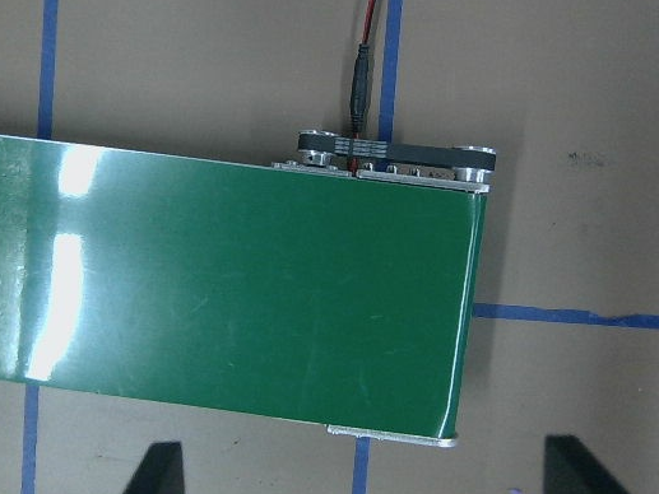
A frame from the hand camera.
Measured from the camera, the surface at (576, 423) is 43.5 cm away.
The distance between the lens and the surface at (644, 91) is 41.5 cm.
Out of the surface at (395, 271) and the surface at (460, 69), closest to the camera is the surface at (395, 271).
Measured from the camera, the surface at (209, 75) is 41.4 cm away.
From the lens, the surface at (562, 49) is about 41.3 cm away.
